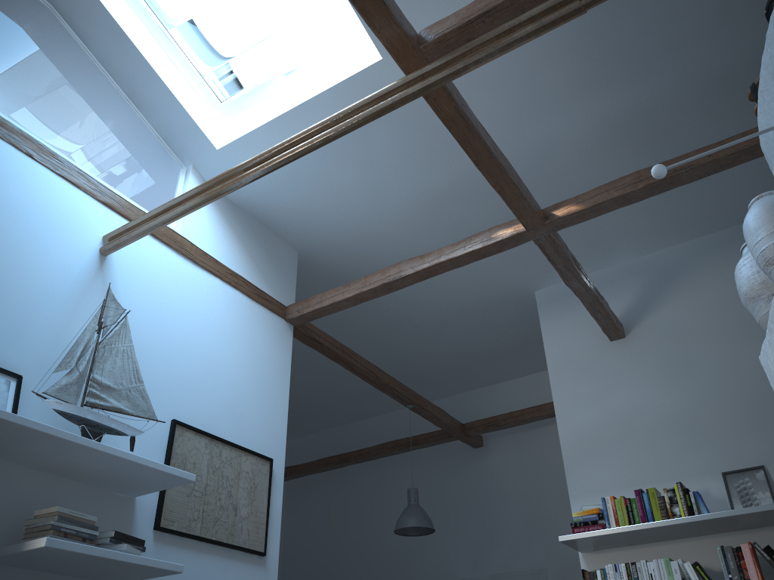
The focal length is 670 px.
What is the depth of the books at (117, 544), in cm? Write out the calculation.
Endpoints: (95, 539), (145, 549)
Actual size ≈ 24.4 cm
Size in the image = √((145 − 95)² + (549 − 539)²) = 51 px
Depth = focal length × actual size / size in the image = 670 × 24.4 / 51 = 320.5 cm
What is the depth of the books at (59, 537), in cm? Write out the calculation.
Endpoints: (22, 538), (94, 542)
Actual size ≈ 32.3 cm
Size in the image = √((94 − 22)² + (542 − 538)²) = 72 px
Depth = focal length × actual size / size in the image = 670 × 32.3 / 72 = 300.6 cm
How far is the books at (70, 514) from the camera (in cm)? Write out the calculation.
Endpoints: (34, 511), (97, 517)
Actual size ≈ 29.0 cm
Size in the image = √((97 − 34)² + (517 − 511)²) = 63 px
Depth = focal length × actual size / size in the image = 670 × 29.0 / 63 = 308.4 cm
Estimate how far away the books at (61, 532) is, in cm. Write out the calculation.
Endpoints: (24, 533), (96, 536)
Actual size ≈ 32.5 cm
Size in the image = √((96 − 24)² + (536 − 533)²) = 72 px
Depth = focal length × actual size / size in the image = 670 × 32.5 / 72 = 302.4 cm
